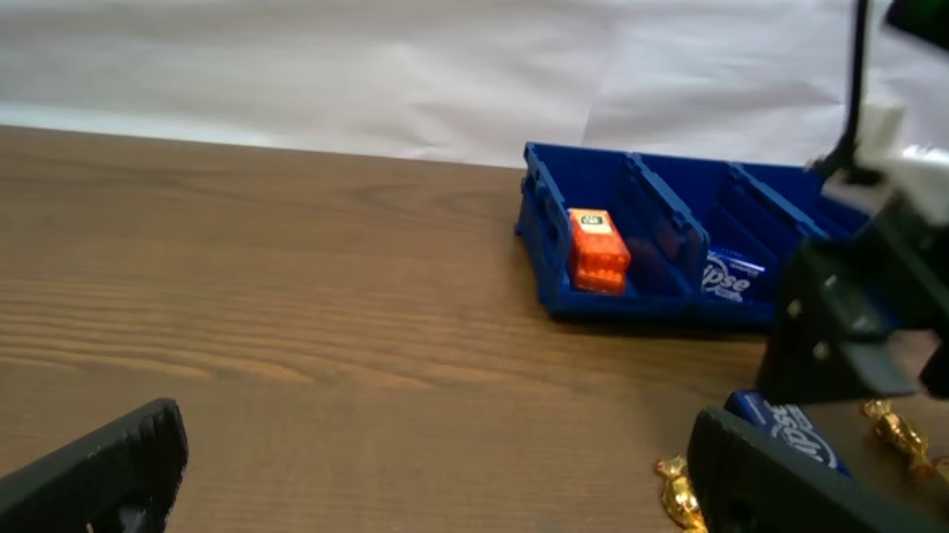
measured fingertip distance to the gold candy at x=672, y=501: 242 millimeters
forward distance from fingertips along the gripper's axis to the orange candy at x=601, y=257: 292 millimeters
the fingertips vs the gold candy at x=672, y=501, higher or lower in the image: Higher
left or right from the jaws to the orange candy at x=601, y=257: Right
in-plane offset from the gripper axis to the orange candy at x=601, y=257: Right by 116 millimeters, then down by 115 millimeters
